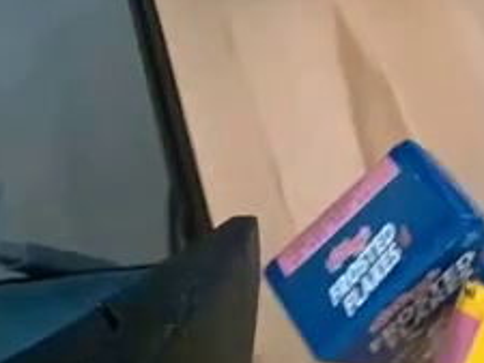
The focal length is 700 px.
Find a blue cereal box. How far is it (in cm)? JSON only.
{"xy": [366, 276], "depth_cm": 23.0}
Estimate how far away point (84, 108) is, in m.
1.693
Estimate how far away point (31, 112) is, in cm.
178.4
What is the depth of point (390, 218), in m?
0.232
